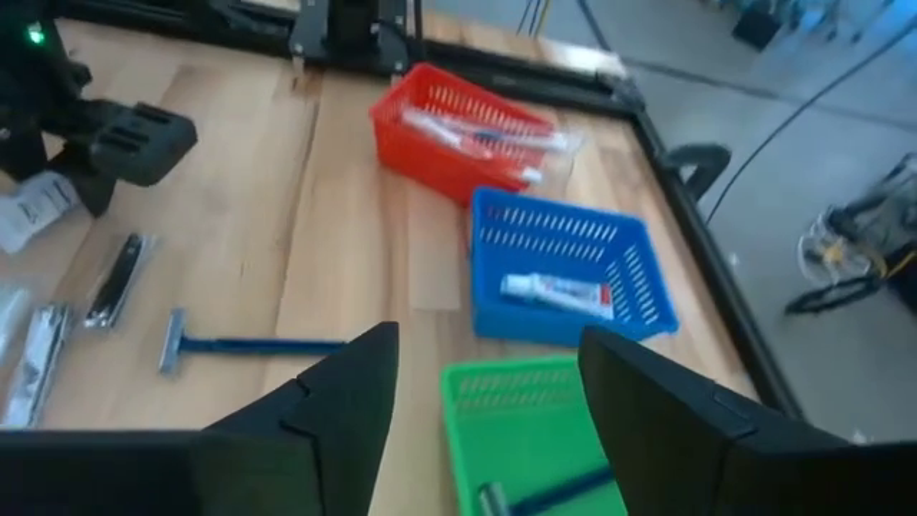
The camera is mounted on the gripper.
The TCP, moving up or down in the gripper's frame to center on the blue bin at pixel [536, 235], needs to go 6.5 cm down.
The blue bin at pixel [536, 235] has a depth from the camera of 40.2 cm.
